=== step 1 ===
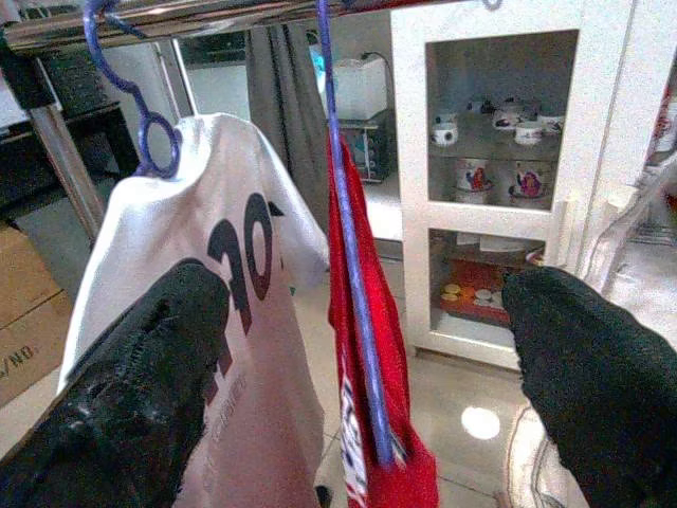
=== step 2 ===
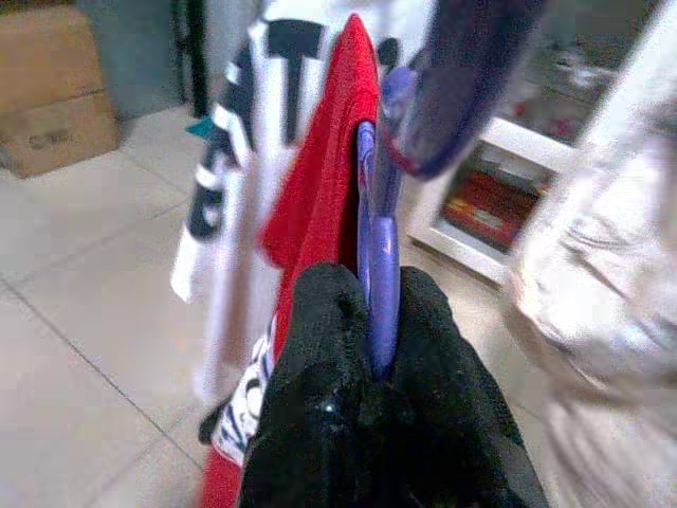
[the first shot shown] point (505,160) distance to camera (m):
0.95
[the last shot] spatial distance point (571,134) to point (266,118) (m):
0.86
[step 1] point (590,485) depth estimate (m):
0.07
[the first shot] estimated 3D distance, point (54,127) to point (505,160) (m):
0.85
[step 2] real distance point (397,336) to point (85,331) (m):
1.04
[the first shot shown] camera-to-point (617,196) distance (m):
0.80
